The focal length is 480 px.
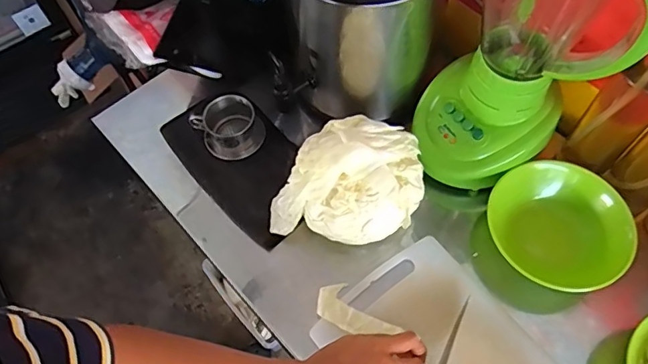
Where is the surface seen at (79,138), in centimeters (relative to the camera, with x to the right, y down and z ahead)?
(-86.9, -15.6, 171.8)

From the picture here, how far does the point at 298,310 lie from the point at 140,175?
1.074ft

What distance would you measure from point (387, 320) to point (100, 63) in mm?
744

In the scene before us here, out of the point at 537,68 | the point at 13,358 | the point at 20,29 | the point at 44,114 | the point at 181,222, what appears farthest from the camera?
the point at 44,114

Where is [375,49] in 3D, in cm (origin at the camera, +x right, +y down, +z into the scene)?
(7.0, -18.1, 66.3)

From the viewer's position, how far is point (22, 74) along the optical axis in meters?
1.536

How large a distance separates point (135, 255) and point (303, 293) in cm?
103.3

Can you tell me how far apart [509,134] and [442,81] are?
12.2 centimetres

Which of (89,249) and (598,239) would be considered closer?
(598,239)

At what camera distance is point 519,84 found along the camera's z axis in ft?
1.931

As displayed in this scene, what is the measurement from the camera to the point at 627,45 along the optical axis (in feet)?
1.469

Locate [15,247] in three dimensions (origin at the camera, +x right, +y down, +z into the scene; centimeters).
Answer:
(-97.9, 20.7, 153.3)

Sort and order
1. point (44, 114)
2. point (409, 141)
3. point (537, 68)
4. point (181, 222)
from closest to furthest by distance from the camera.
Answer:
point (537, 68) < point (409, 141) < point (181, 222) < point (44, 114)

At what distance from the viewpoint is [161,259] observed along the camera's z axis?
4.897 feet

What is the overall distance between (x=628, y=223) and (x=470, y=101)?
245mm

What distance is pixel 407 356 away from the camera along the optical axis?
532mm

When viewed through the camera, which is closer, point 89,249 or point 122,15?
point 122,15

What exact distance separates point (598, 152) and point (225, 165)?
0.513 m

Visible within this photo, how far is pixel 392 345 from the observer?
522 millimetres

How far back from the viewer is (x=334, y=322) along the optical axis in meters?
0.599

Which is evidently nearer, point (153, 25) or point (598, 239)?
point (598, 239)

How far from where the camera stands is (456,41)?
74.3 cm

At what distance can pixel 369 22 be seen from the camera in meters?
0.634
